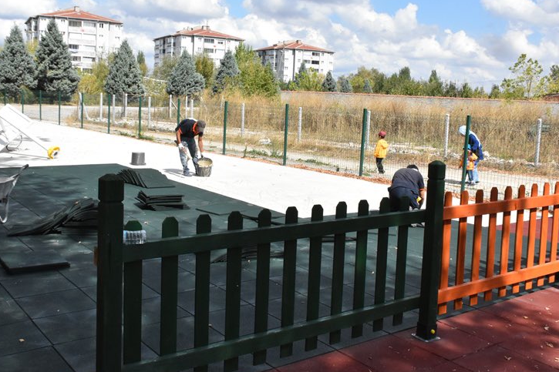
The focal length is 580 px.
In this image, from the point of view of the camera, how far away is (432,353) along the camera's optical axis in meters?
4.04

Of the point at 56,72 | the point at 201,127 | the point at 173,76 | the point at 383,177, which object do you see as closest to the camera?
the point at 201,127

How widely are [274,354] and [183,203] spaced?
5.84m

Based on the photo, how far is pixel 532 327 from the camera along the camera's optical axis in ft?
15.1

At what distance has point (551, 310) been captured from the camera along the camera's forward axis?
16.6 feet

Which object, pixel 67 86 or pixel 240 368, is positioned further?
pixel 67 86

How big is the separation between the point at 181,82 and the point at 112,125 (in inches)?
1728

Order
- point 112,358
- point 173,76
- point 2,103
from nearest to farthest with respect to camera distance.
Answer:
point 112,358, point 2,103, point 173,76

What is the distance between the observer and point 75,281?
5.38 metres

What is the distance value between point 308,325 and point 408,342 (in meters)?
0.91

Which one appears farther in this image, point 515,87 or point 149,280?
point 515,87

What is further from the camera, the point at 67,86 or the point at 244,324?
the point at 67,86

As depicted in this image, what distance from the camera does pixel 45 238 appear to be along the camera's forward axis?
22.7 ft

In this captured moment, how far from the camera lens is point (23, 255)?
19.7 ft

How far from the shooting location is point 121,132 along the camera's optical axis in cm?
2709

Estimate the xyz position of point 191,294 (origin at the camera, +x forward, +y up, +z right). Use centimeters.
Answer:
(510, -94, -76)

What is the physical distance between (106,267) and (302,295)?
2.69m

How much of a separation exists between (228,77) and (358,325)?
6630 centimetres

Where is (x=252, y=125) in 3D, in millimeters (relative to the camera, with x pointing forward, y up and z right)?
(20128, 2127, -938)

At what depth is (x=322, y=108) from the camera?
63.3ft

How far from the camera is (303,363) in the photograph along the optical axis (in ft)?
12.5

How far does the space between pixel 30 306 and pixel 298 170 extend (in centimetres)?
1158

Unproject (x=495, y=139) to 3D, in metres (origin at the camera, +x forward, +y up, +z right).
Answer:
(16.00, 1.29, 6.01)
